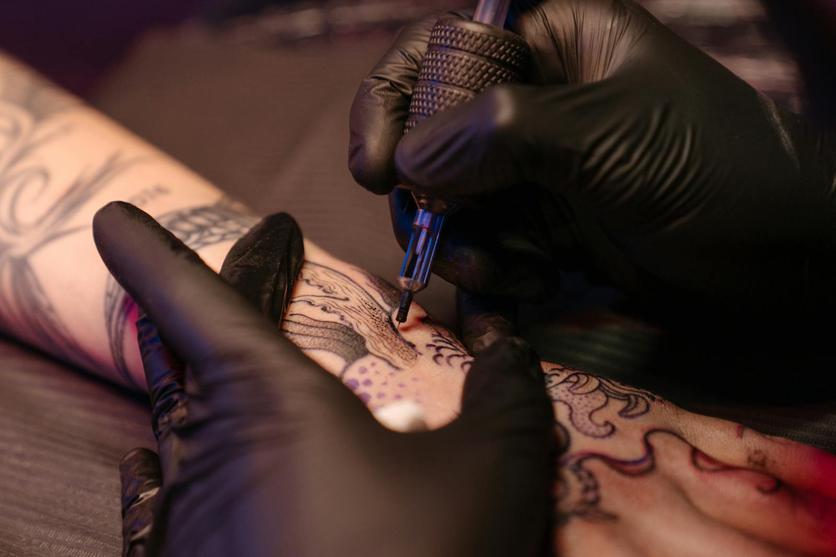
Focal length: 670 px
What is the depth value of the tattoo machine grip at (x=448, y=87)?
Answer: 0.171 metres, roughly.
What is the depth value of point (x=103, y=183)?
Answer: 0.242 metres, roughly.
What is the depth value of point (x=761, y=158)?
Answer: 0.193 metres, roughly.
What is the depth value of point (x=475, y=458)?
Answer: 0.153 metres, roughly.
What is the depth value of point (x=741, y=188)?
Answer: 0.190 metres, roughly.
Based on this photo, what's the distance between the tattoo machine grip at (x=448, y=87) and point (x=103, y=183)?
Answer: 0.142 metres or so.
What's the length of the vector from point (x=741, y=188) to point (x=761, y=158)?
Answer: Best guess: 0.012 metres.
